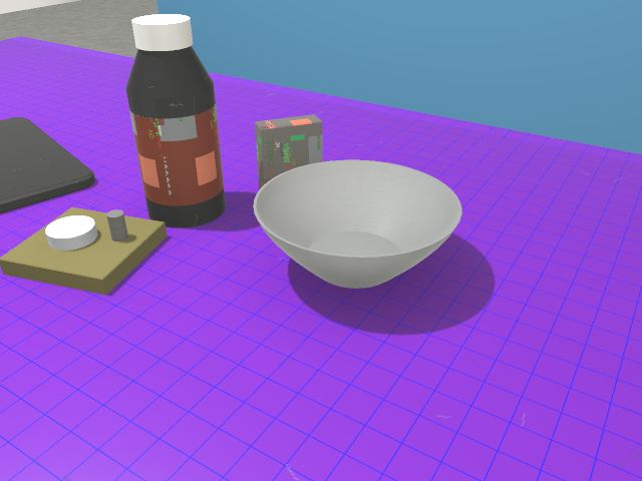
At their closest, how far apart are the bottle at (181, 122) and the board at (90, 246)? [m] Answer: 0.01 m
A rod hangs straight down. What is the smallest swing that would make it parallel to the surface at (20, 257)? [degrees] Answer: 89 deg
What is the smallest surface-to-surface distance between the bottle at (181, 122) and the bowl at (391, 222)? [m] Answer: 0.04 m
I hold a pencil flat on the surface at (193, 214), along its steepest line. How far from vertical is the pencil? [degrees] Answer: 0 deg
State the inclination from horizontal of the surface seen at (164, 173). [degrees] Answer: 90 deg
